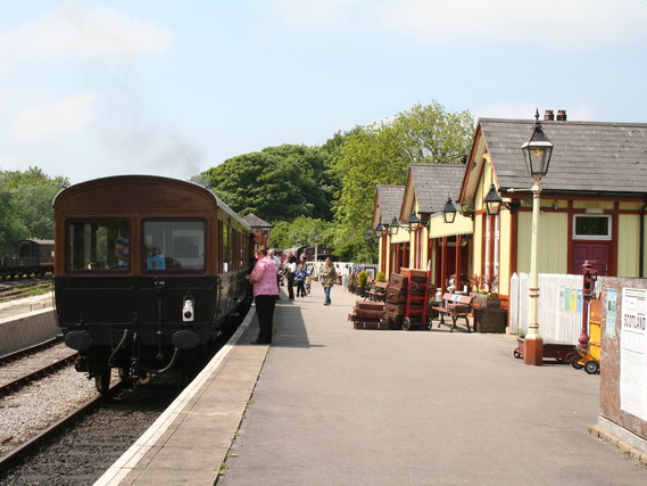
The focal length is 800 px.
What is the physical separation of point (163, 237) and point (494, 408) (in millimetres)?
5059

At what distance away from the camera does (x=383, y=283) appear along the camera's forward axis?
2582 cm

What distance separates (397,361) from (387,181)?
4184 centimetres

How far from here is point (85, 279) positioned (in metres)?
10.6

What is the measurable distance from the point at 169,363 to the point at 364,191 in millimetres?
44080

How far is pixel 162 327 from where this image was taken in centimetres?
1063

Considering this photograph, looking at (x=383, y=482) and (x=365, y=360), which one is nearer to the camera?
(x=383, y=482)

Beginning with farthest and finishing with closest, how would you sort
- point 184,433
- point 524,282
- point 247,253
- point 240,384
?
1. point 247,253
2. point 524,282
3. point 240,384
4. point 184,433

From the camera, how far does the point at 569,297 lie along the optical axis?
14.6 m

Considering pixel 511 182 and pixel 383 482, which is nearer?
pixel 383 482

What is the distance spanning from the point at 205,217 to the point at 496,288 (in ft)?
32.9

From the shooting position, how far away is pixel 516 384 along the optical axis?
396 inches

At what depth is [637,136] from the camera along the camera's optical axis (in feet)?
67.2

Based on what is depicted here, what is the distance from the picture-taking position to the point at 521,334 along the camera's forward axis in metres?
16.4

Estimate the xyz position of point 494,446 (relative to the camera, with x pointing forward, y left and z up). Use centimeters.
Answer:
(661, -141, -168)

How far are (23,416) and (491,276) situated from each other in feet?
41.4

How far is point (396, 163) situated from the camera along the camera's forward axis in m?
53.8

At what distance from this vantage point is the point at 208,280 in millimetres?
10877

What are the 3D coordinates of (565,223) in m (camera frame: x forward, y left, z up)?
(18.35, -5.55, 0.44)

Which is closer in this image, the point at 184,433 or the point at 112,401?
the point at 184,433

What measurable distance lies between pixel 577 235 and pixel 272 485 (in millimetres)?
14648

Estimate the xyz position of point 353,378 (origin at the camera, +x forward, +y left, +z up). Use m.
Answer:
(10.21, -0.38, -1.73)

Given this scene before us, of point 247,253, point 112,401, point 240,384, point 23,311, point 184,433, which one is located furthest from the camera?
point 23,311
